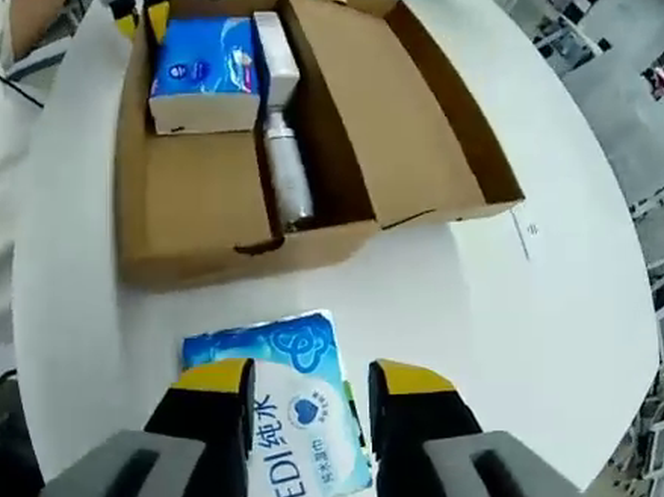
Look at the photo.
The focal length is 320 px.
Seen from the camera, the bottle at (288, 175) lies at a depth of 10.0 in.
Along the camera's viewing axis, the spot at (381, 390) is 3.5 in out.
The z-distance from the camera to the spot at (52, 210) is 8.2 in.
Given the shoe box at (245, 175) and the spot at (487, 11), the farther one from the lens is the spot at (487, 11).
From the lens, the spot at (537, 8) is about 119.3 in away.
The estimated depth of the spot at (109, 296) from the camera is 8.3 in.
How much farther the spot at (478, 366) is than the spot at (307, 104) from the camera: 1.5 in.
The distance of the spot at (537, 8) from the shoe box at (245, 175) is about 217.8 in.
